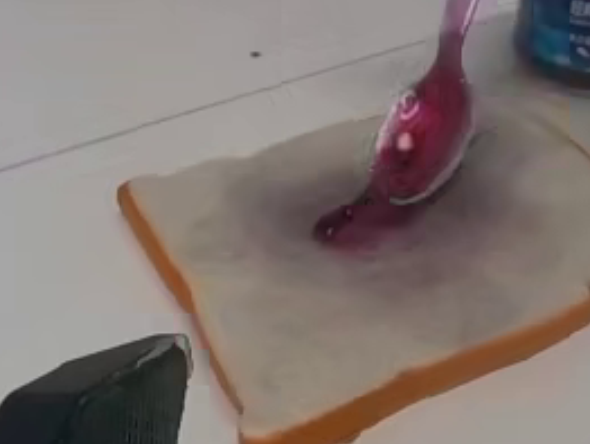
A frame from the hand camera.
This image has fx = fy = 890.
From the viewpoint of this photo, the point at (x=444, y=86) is 24.5 centimetres away.
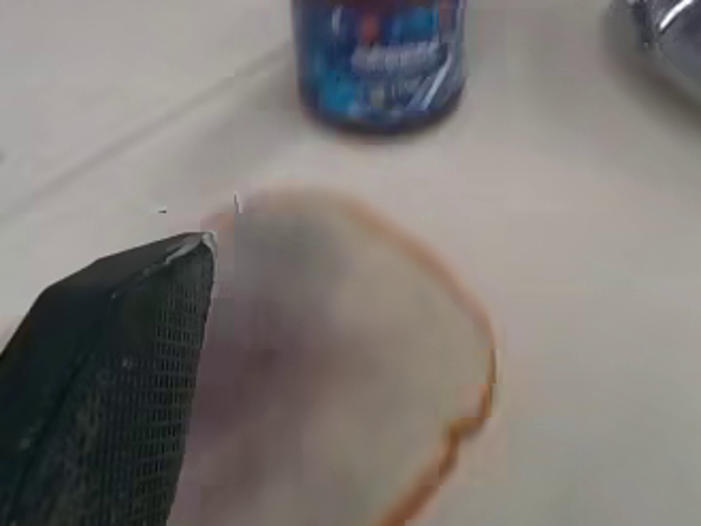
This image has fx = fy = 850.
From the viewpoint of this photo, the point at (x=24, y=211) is 26.3 centimetres away.
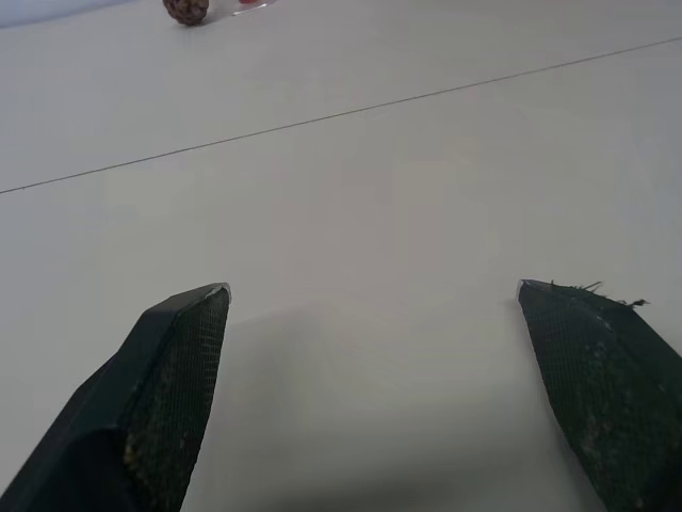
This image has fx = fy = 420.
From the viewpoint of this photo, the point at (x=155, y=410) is 6.3 centimetres away.
